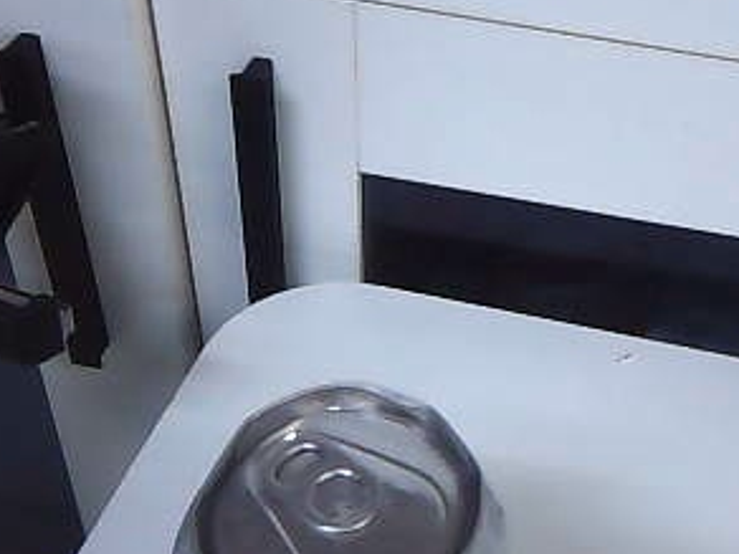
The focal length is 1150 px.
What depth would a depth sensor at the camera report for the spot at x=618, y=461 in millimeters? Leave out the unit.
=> 372
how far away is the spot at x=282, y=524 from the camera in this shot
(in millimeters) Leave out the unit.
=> 217
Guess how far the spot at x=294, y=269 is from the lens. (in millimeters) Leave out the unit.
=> 458
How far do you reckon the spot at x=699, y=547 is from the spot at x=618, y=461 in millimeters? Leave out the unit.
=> 39
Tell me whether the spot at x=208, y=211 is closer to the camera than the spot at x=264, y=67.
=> No.
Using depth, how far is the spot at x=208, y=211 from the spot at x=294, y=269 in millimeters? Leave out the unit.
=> 39
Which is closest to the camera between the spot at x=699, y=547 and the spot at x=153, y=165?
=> spot at x=699, y=547
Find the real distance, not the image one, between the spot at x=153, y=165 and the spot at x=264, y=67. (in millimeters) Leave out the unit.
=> 73
